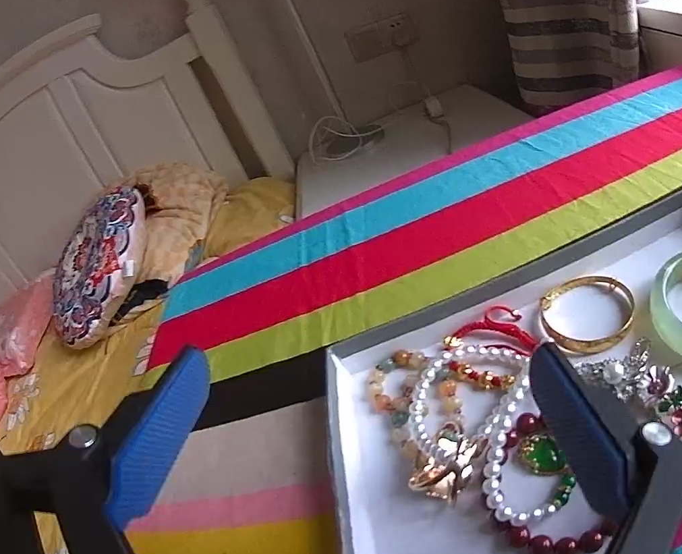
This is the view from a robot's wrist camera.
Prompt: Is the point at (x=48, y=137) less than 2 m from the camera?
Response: Yep.

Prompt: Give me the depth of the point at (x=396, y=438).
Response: Maybe 0.213 m.

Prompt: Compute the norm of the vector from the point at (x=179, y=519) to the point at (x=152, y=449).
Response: approx 0.208 m

